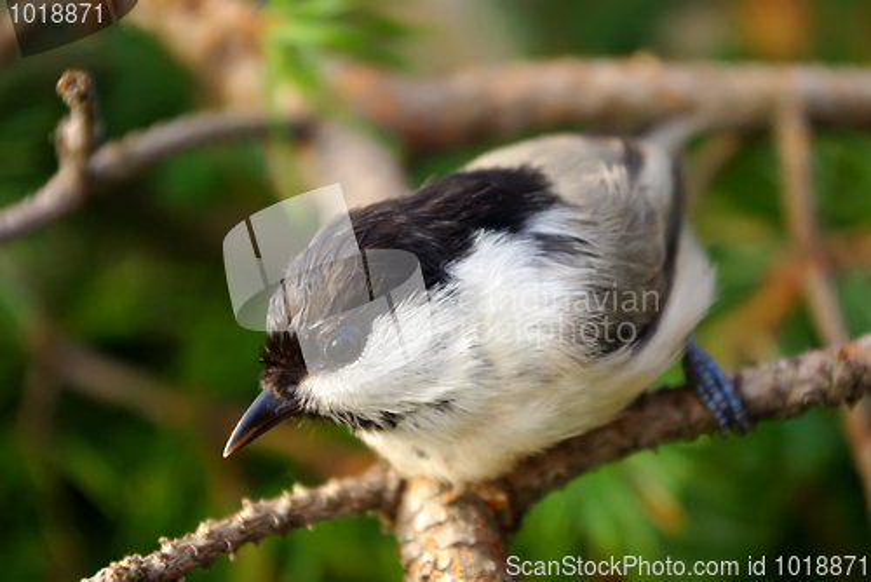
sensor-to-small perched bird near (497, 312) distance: 0.17 meters
